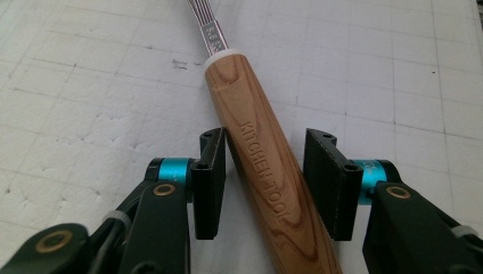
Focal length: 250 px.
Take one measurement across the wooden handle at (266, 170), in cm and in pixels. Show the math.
Real size ≈ 2.0 cm
Endpoints: (245, 179), (295, 159)
Apparent size = √((295 - 245)² + (179 - 159)²) = 54 px
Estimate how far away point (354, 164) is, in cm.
6.9
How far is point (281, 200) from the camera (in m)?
0.085
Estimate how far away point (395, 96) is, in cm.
12.6
